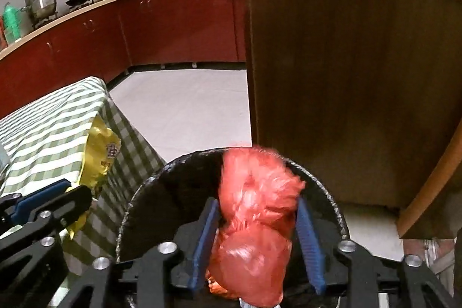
The real-world width of the red bag near (x=253, y=225) is close to 3.6cm.
The camera is separated from the red bag near (x=253, y=225) by 10.6cm.
The distance from the camera to the bin near (x=163, y=184) is 24.4cm.
